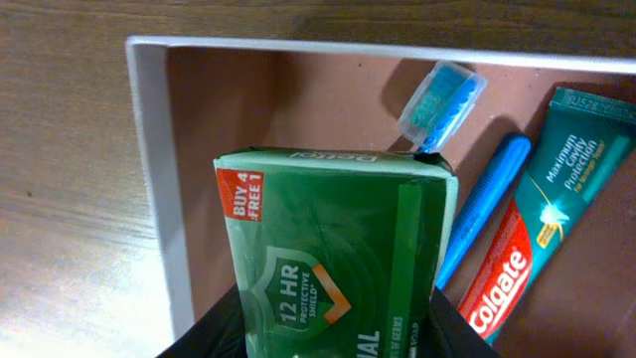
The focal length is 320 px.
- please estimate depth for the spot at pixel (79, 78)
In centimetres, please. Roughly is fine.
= 22
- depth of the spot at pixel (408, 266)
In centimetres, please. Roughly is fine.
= 7
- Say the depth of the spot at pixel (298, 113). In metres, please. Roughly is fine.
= 0.18
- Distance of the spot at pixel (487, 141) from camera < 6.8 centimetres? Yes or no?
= no
